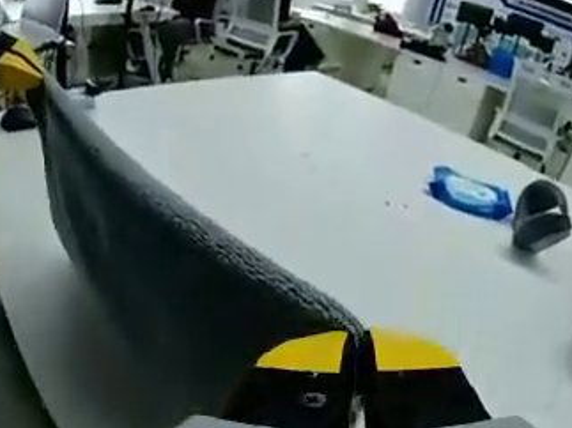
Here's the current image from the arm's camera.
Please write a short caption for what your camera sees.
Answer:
Yellow-and-black grippers hold up a grey cloth over a white table in an office.
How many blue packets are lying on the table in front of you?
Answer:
Just one
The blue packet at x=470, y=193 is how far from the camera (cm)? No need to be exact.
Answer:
67 centimeters
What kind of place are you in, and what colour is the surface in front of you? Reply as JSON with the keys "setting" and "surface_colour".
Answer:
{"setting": "office", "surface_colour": "white"}
